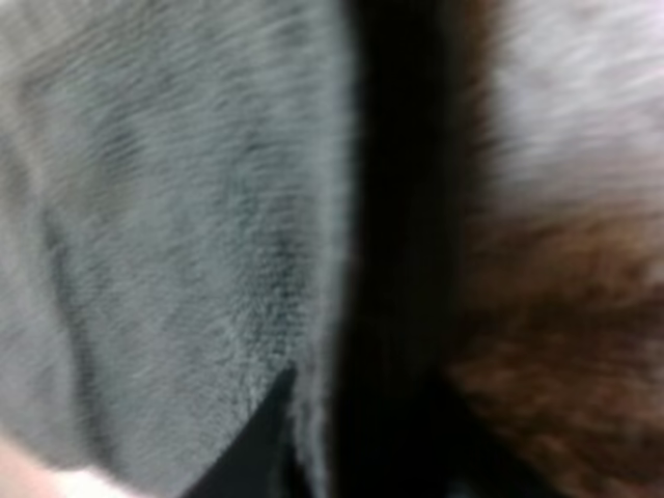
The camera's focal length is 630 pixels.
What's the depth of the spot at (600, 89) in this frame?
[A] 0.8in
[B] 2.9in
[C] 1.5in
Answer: [B]
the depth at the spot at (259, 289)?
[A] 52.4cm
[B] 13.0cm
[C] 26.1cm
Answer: [B]
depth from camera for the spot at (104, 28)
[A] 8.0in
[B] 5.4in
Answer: [B]
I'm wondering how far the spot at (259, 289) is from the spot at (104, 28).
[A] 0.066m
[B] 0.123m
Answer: [A]
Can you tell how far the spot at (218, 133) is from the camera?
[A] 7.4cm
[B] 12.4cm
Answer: [B]
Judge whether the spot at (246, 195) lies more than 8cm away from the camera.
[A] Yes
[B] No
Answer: [A]
